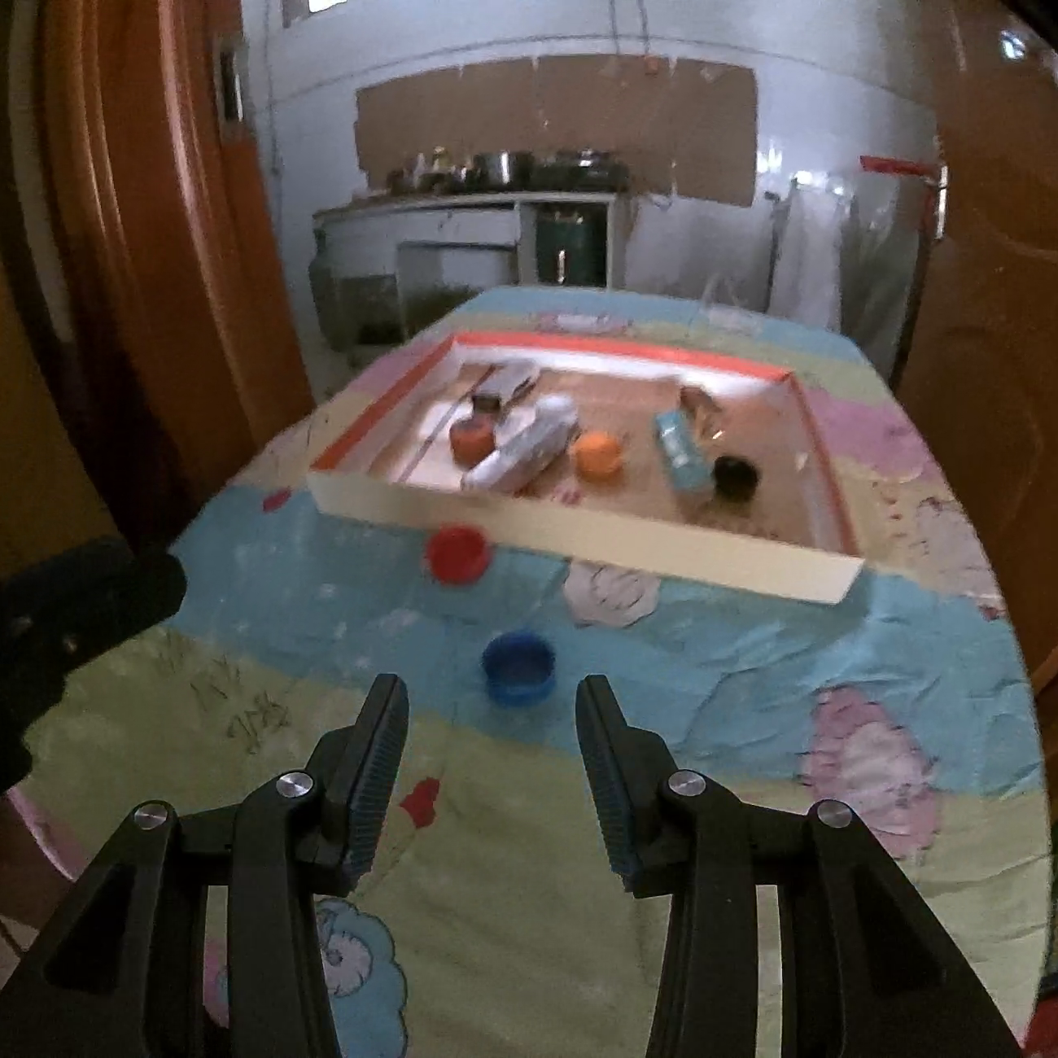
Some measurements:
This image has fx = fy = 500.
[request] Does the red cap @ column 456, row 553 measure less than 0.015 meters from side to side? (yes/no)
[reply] No.
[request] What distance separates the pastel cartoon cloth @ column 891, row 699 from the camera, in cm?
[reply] 17.2
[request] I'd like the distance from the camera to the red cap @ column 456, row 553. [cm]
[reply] 25.0
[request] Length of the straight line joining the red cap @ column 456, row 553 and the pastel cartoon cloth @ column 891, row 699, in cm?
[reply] 22.7
